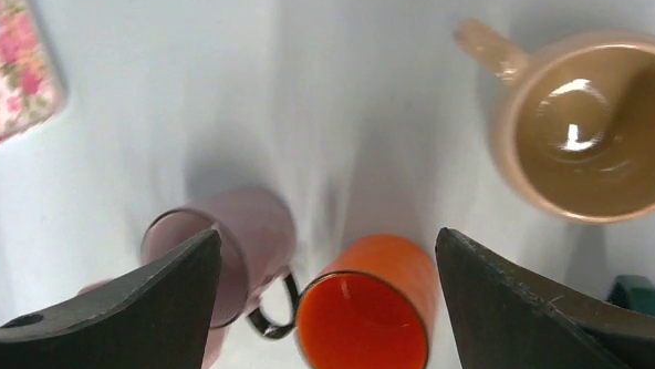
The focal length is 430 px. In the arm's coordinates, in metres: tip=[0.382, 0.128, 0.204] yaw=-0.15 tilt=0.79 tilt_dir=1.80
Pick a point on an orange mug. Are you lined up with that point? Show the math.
Orange mug: pixel (362, 330)
Spot straight below the gripper: (419, 171)
Error right in the image ≈ -0.037 m
Error up in the image ≈ -0.124 m
Image right, in the arm's axes = (cos(yaw), sin(yaw)) = (cos(-0.15), sin(-0.15)) = (0.989, -0.149)
Image up, in the arm's axes = (-sin(yaw), cos(yaw)) = (0.149, 0.989)
Move = error right × image right + error up × image up = -0.037 × (0.989, -0.149) + (-0.124) × (0.149, 0.989) = (-0.055, -0.117) m
Goal = tip + move = (0.382, 0.128) + (-0.055, -0.117) = (0.327, 0.011) m
Length of the move = √((-0.055)² + (-0.117)²) = 0.129 m
Lined up (within 0.02 m)? 0.129 ≥ 0.02, so no
